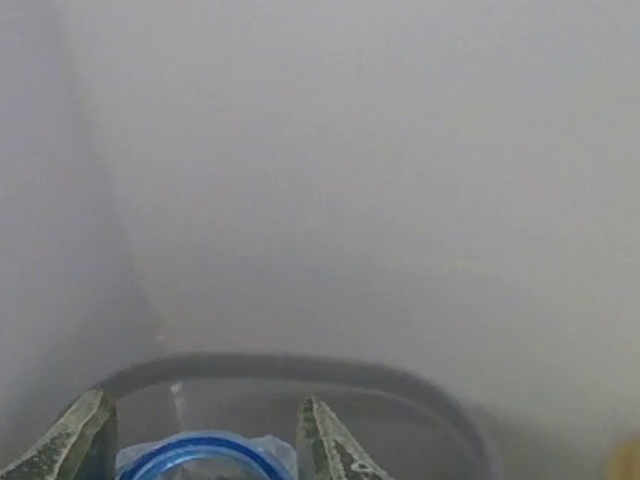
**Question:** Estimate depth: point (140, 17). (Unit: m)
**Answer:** Point (140, 17) sits about 0.462 m away.

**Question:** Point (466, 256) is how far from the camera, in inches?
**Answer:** Estimated at 19.2 in.

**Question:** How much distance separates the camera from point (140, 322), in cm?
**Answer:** 59.1 cm or so.

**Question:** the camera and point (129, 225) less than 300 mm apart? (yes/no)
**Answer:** No.

